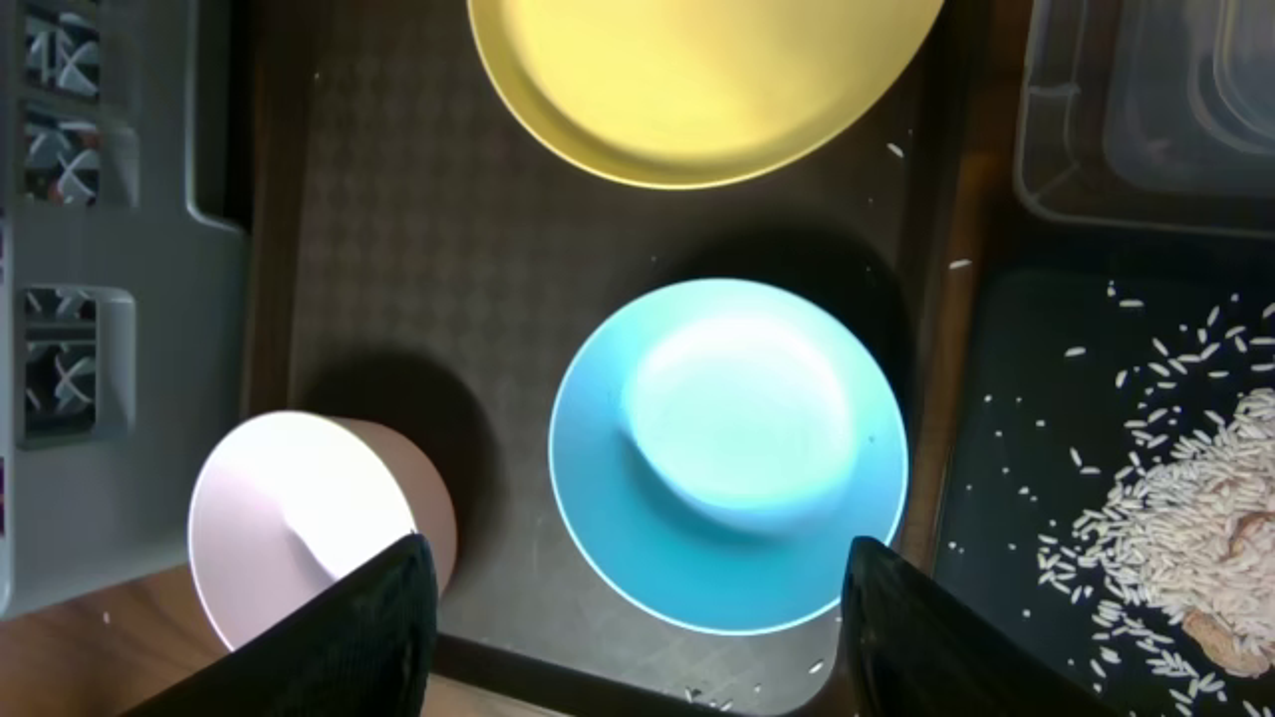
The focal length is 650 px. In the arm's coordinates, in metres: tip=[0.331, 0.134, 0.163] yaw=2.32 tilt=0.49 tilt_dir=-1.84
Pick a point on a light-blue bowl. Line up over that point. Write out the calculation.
Light-blue bowl: at (728, 441)
Where the gripper would land: (748, 437)
Error right in the picture ≈ -0.008 m
Error up in the picture ≈ -0.002 m
Picture right, in the arm's axes = (cos(yaw), sin(yaw)) = (cos(2.32), sin(2.32)) = (-0.681, 0.732)
Picture up, in the arm's axes = (-sin(yaw), cos(yaw)) = (-0.732, -0.681)
Move = error right × picture right + error up × picture up = -0.008 × (-0.681, 0.732) + (-0.002) × (-0.732, -0.681) = (0.007, -0.004) m
Target = tip + move = (0.331, 0.134) + (0.007, -0.004) = (0.338, 0.130) m
Length of the move = √(0.007² + (-0.004)²) = 0.008 m
Lined up to begin with (within 0.02 m)? 0.008 < 0.02, so yes
